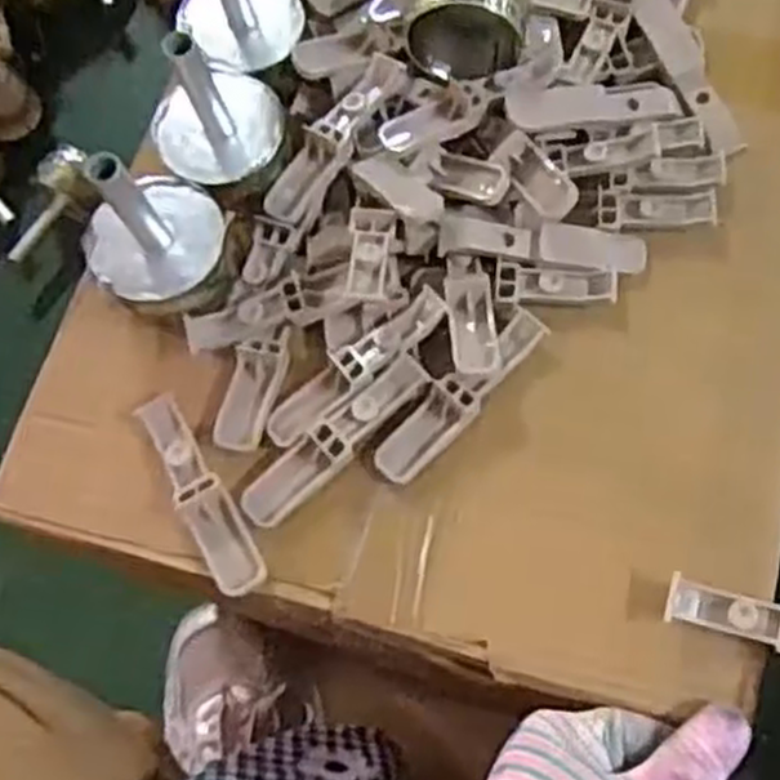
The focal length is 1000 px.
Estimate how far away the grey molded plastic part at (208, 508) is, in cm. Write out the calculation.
Opposite edges: (151, 399), (252, 592)
Actual size ≈ 9.8 cm
Size in pixels = √((252 - 151)² + (592 - 399)²) = 218 px
Distance = focal length · actual size / size in pixels = 1000 · 9.8 / 218 = 45.0 cm
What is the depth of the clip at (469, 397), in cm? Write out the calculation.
Opposite edges: (532, 313), (383, 480)
Actual size ≈ 10.3 cm
Size in pixels = √((532 - 383)² + (480 - 313)²) = 224 px
Distance = focal length · actual size / size in pixels = 1000 · 10.3 / 224 = 46.0 cm
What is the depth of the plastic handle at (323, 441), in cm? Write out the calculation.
Opposite edges: (249, 520), (420, 360)
Actual size ≈ 10.6 cm
Size in pixels = √((420 - 249)² + (520 - 360)²) = 234 px
Distance = focal length · actual size / size in pixels = 1000 · 10.6 / 234 = 45.3 cm
